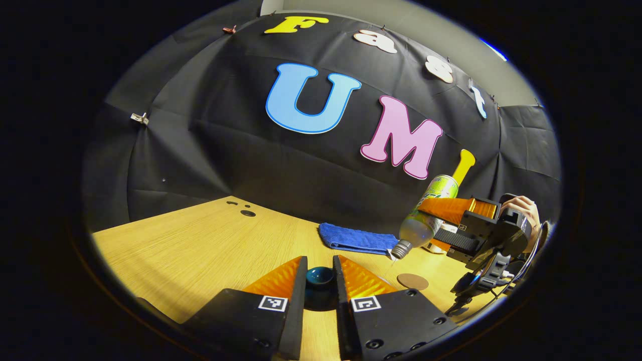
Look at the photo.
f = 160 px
- the surface at (x=241, y=259) depth (from camera) (m): 0.247
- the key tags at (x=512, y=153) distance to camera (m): not in this picture
- wooden table pixel: (x=200, y=250)
- viewer distance to the surface at (x=404, y=134) (m): 0.633
